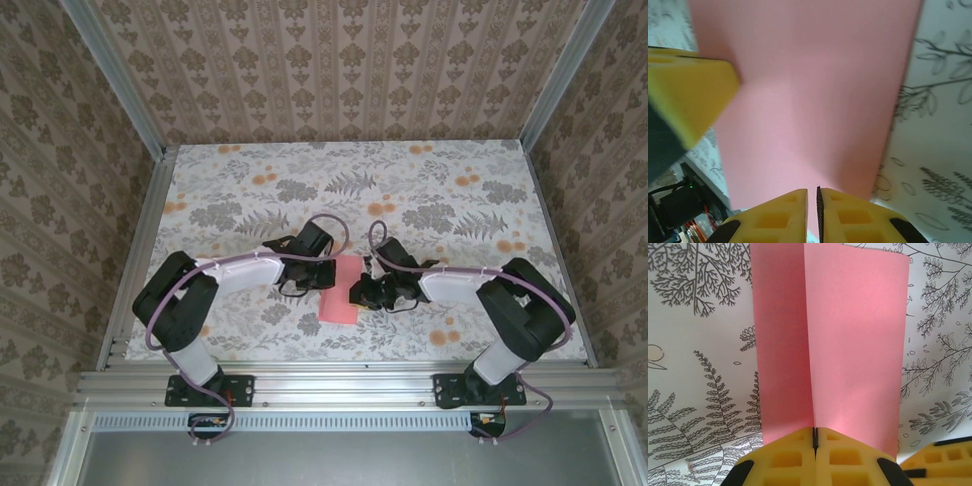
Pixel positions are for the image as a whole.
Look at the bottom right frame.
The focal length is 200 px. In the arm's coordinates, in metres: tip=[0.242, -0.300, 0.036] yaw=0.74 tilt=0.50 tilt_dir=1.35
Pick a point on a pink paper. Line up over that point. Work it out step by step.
Pink paper: pixel (851, 344)
Where the gripper would land: (801, 420)
Gap right in the picture ≈ 0.032 m
Gap up in the picture ≈ 0.041 m
Picture right, in the arm's axes = (cos(yaw), sin(yaw)) = (cos(0.74), sin(0.74)) = (0.738, 0.674)
Picture up, in the arm's axes = (-sin(yaw), cos(yaw)) = (-0.674, 0.738)
Move = gap right × picture right + gap up × picture up = 0.032 × (0.738, 0.674) + 0.041 × (-0.674, 0.738) = (-0.004, 0.052) m
Goal = tip + move = (0.242, -0.300) + (-0.004, 0.052) = (0.238, -0.248) m
Length of the move = √((-0.004)² + 0.052²) = 0.052 m
Lined up already (within 0.02 m)? 0.052 ≥ 0.02, so no
